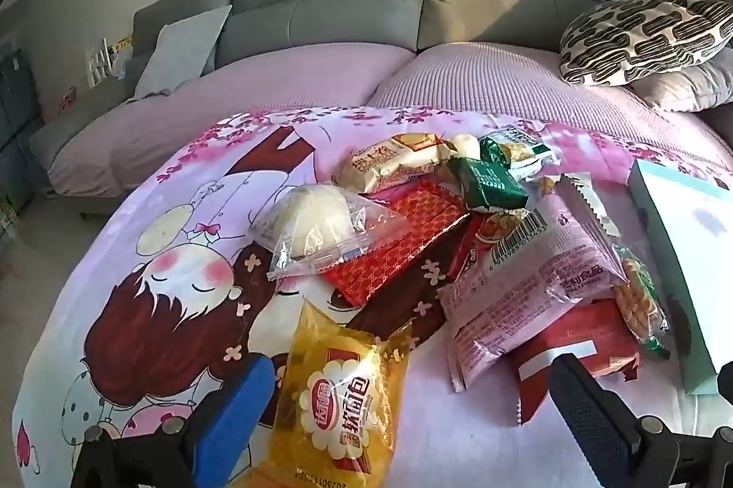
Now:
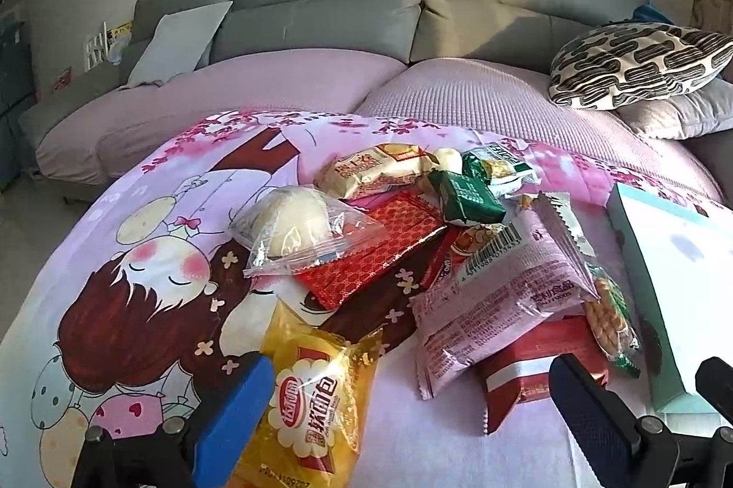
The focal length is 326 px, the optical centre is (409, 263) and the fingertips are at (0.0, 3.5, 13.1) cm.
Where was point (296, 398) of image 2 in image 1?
[329, 400]
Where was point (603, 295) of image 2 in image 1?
[631, 278]
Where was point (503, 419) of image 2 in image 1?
[537, 409]
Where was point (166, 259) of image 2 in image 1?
[188, 267]
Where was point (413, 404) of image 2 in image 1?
[446, 397]
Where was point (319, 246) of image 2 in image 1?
[342, 243]
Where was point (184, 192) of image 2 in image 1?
[201, 198]
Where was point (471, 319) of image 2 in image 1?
[501, 309]
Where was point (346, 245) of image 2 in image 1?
[370, 240]
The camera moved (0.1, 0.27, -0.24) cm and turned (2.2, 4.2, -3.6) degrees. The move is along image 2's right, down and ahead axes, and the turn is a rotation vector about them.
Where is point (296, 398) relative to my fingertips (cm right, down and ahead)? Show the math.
Same point in image 1: (329, 400)
Lens distortion: too large to triangulate
Depth ≈ 11.3 cm
Right of the camera ≈ -4.3 cm
Down from the camera ≈ 5.2 cm
From the fingertips = (right, down, depth) - fingertips = (-4.3, 5.2, 11.3) - (0.0, 3.5, 13.1) = (-4.3, 1.7, -1.8) cm
If I closed now, would that point be between the fingertips? maybe
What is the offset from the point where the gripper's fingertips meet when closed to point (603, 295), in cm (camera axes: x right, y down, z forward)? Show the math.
Same point in image 1: (631, 278)
Lens distortion: too large to triangulate
Depth ≈ 16.4 cm
Right of the camera ≈ 11.2 cm
Down from the camera ≈ 1.8 cm
From the fingertips = (right, down, depth) - fingertips = (11.2, 1.8, 16.4) - (0.0, 3.5, 13.1) = (11.2, -1.7, 3.3) cm
If I closed now, would that point be between the fingertips? no
